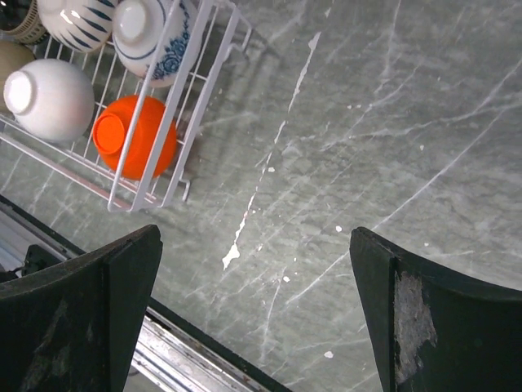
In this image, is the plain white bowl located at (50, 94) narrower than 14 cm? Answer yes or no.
Yes.
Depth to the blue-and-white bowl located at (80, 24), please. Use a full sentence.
From where the picture was taken, the blue-and-white bowl located at (80, 24) is about 40.3 cm away.
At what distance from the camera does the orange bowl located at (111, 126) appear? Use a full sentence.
Measured from the camera, the orange bowl located at (111, 126) is 37.4 cm away.
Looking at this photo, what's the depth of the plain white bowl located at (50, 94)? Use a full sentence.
The range from the camera to the plain white bowl located at (50, 94) is 41.1 cm.
